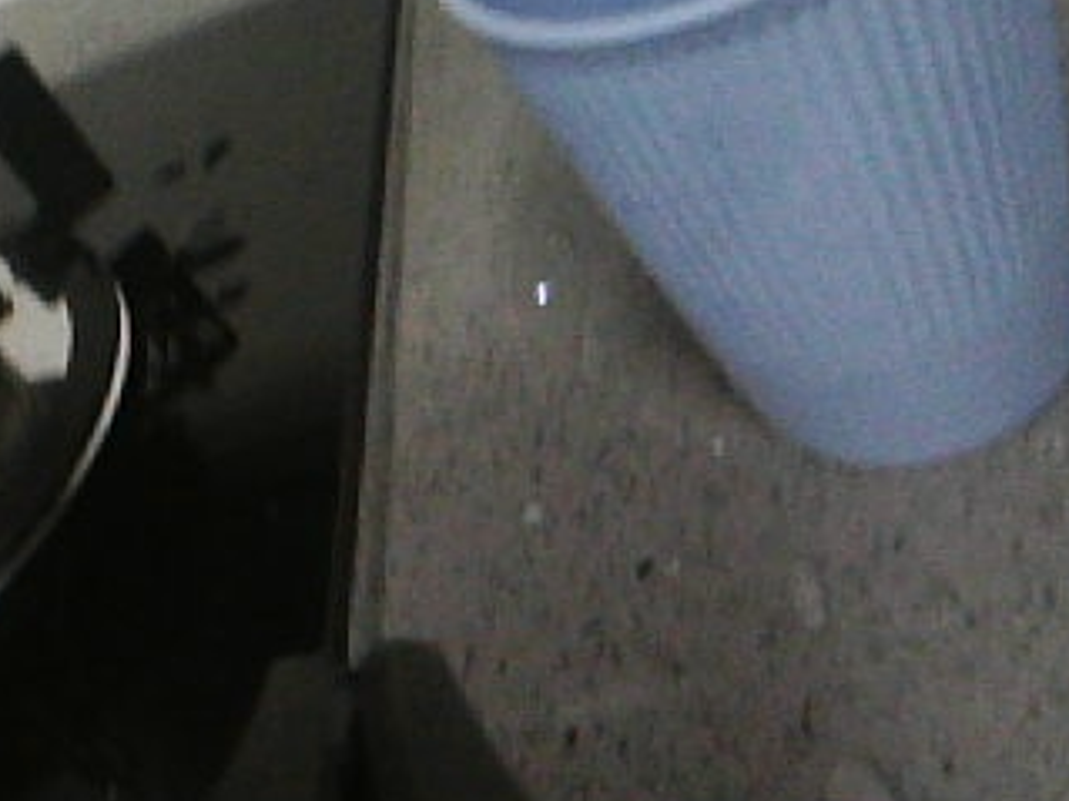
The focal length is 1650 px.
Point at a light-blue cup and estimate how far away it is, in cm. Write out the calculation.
Pixel: (712, 25)
Edges: (537, 113), (1053, 49)
Span in pixels = √((1053 - 537)² + (113 - 49)²) = 520 px
True span ≈ 6.7 cm
Depth = focal length · true span / span in pixels = 1650 · 6.7 / 520 = 21.3 cm
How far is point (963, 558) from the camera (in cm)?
26.3
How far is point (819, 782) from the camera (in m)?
0.248
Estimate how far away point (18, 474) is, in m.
0.363
